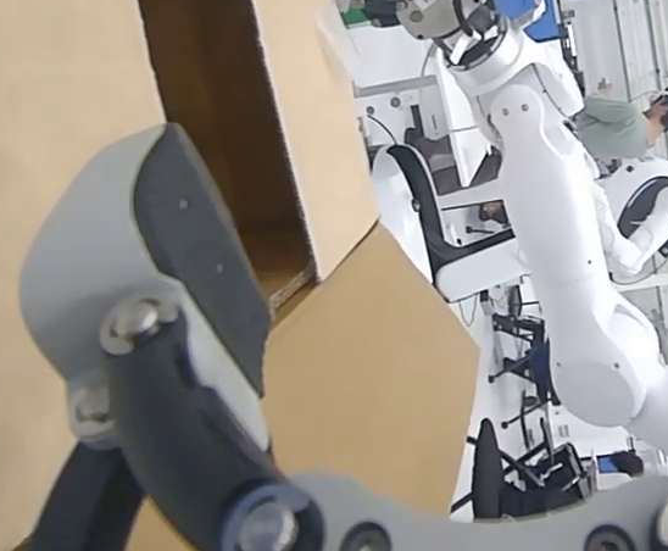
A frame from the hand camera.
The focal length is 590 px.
Seen from the camera, the spot at (66, 240) lies at a depth of 9.2 cm.
In the comparison between the spot at (83, 112) and the spot at (547, 182), the closer to the camera is the spot at (83, 112).
The camera depth at the spot at (246, 388) is 9.8 cm.
The distance from the camera to the spot at (206, 455) is 8.0 cm.
Looking through the camera, the spot at (111, 458) is about 9.6 cm away.
